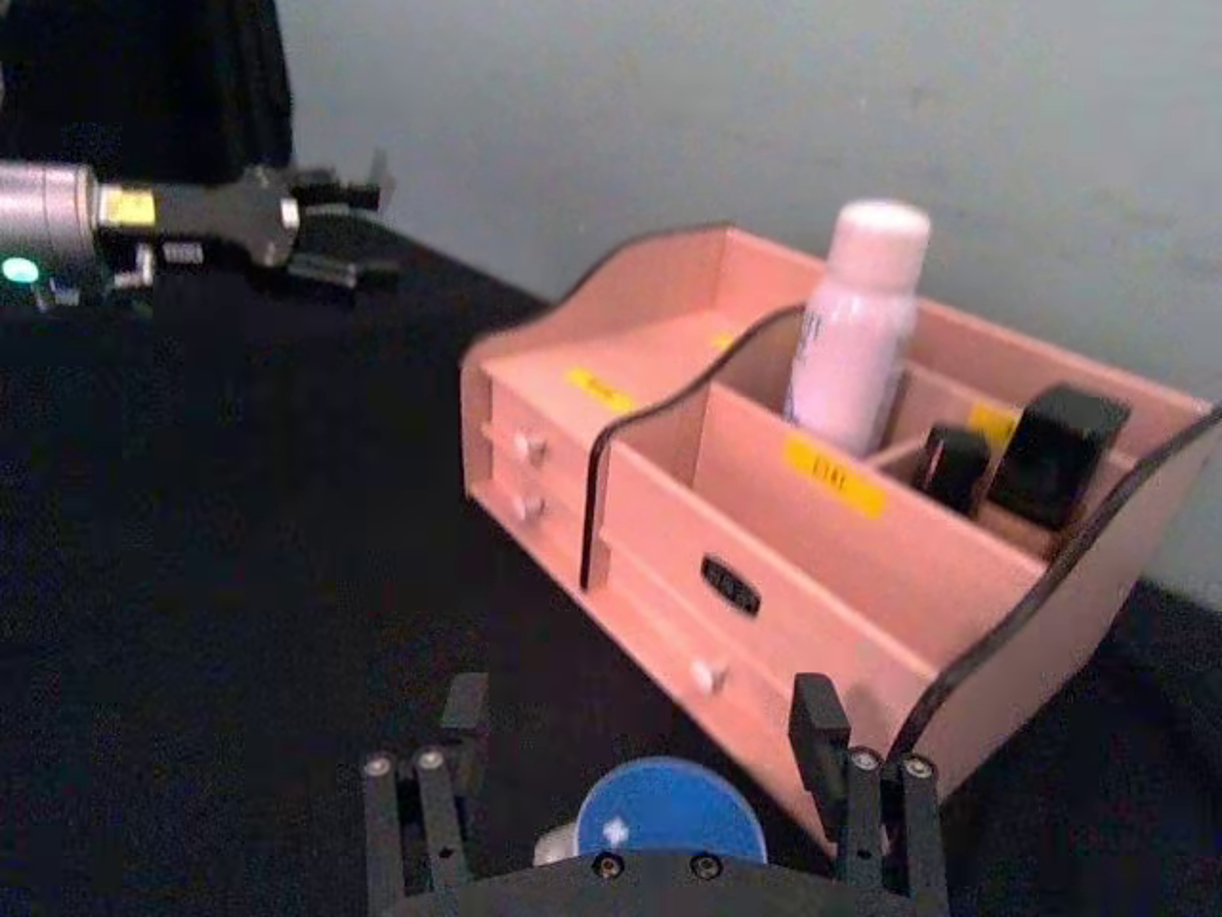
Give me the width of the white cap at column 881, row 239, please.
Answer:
around 3.4 centimeters
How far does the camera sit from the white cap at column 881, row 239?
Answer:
around 28.1 centimeters
